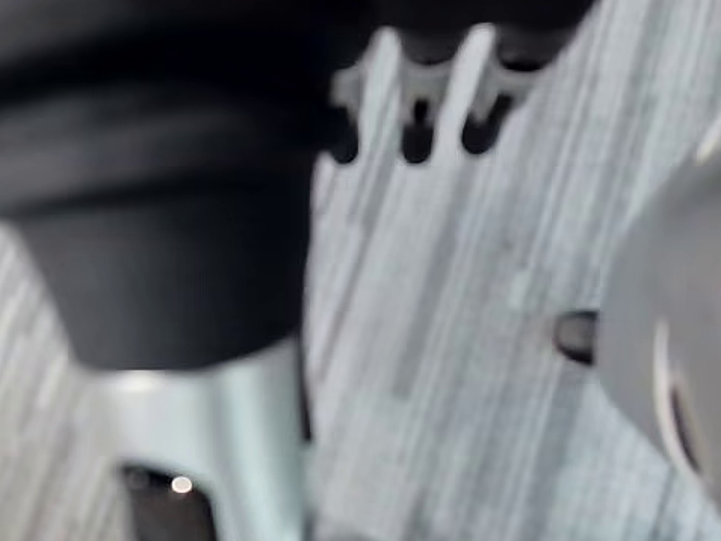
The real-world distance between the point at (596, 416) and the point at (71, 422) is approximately 29.8in.
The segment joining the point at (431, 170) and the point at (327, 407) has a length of 14.3in.
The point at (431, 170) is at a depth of 25.3in.
